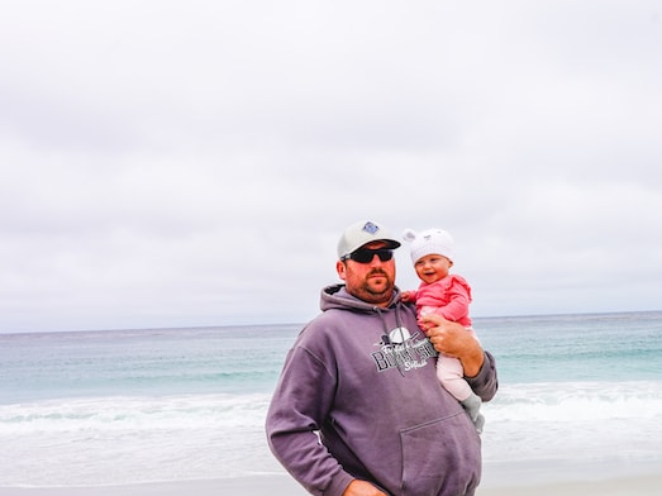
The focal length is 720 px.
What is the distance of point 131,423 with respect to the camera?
16.8 m

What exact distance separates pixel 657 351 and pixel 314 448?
110ft

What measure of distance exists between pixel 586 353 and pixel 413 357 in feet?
108

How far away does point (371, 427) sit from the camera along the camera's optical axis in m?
2.56

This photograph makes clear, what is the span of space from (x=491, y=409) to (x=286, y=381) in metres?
14.1

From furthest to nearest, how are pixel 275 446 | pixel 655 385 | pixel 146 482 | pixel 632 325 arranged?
pixel 632 325 > pixel 655 385 > pixel 146 482 > pixel 275 446

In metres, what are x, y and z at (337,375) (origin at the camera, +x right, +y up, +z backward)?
(0.03, -0.47, -2.61)

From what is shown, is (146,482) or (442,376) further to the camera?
(146,482)

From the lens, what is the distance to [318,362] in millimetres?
2579

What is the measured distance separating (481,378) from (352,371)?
578 mm

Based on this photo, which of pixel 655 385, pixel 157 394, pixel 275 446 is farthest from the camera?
pixel 157 394

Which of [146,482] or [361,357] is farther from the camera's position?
[146,482]

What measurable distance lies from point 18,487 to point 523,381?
663 inches

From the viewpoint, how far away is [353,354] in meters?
2.60

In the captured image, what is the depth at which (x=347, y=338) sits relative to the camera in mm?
2634

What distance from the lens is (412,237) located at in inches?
130

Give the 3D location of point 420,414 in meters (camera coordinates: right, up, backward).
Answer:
(0.33, -0.61, -2.57)

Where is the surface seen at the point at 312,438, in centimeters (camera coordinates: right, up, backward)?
(-6, -67, -249)

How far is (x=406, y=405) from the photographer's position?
257 cm

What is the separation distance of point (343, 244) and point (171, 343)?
63896 mm

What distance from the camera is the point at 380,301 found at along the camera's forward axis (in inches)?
112

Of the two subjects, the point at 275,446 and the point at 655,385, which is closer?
the point at 275,446

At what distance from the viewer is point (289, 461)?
8.14 feet
